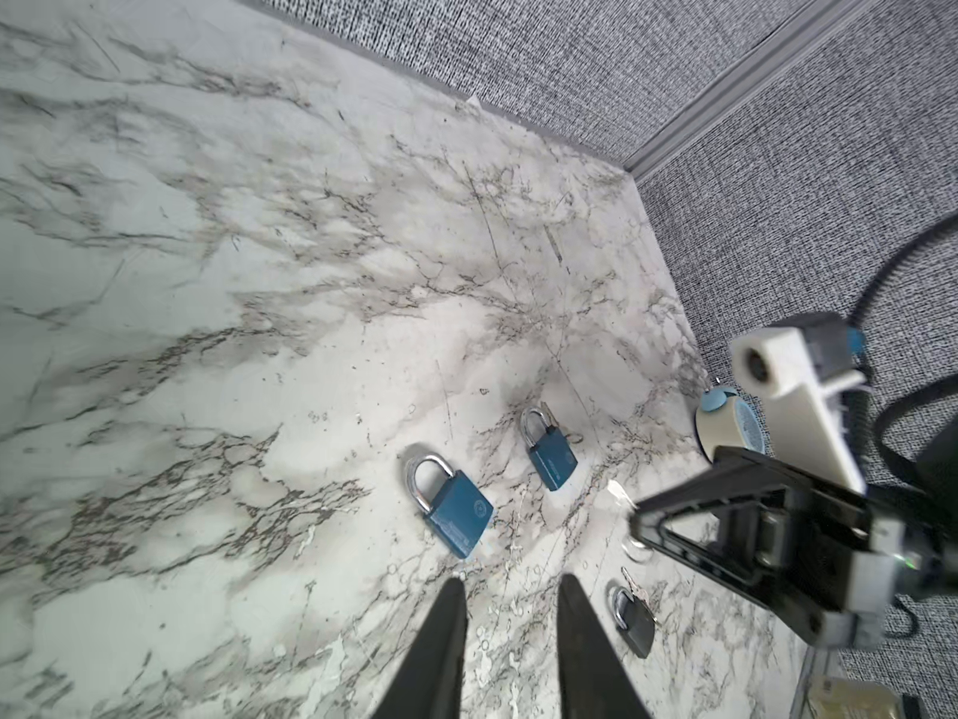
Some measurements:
**Work out how much the end effector should move sideways and vertically to point at the small black padlock located at <633, 618>. Measure in centimetres. Format: JSON Positive means right and up.**
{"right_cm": 10.3, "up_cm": -22.6}

**Estimate the left/right move needed to align the gripper with the blue padlock located at <458, 513>. Measure in centimetres. Format: JSON Use signs: + is right.**
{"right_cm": -2.9}

**The small black padlock located at <633, 618>: how far in front of the fingers, along the direction the hand points in centimetres? Format: JSON**
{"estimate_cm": 14.4}

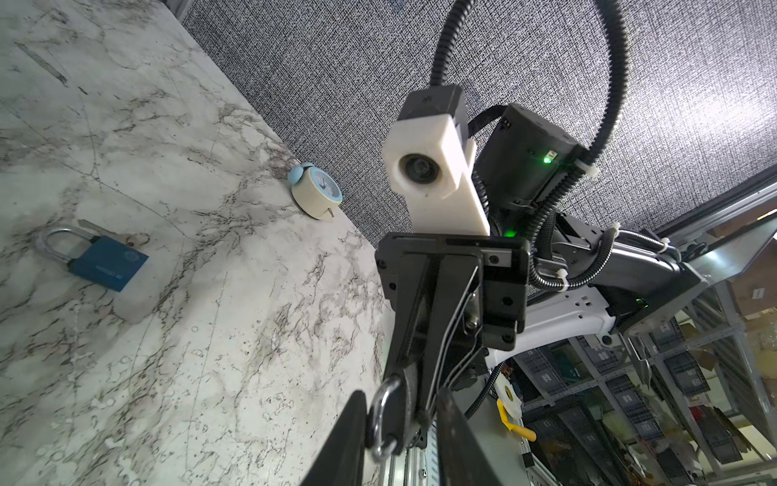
**Estimate the left/right move needed to align the gripper with the blue padlock located at <109, 264>. Measure in centimetres. Format: JSON Positive means right.**
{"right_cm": -24.0}

**The blue padlock located at <109, 264>: how far in front of the fingers, along the direction the hand points in centimetres? Format: JSON**
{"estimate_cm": 13.9}

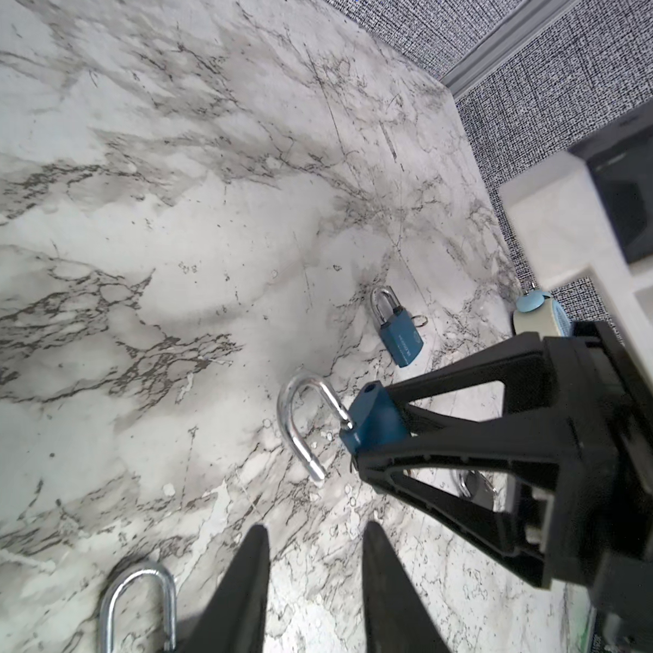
**Estimate the left/right move needed to align the gripper with the blue padlock located at <398, 332>. Measure in centimetres. Format: JSON Positive means right.**
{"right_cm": 7.0}

**The blue padlock located at <398, 332>: how far in front of the fingers, along the direction the hand points in centimetres? Format: JSON**
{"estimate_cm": 19.9}

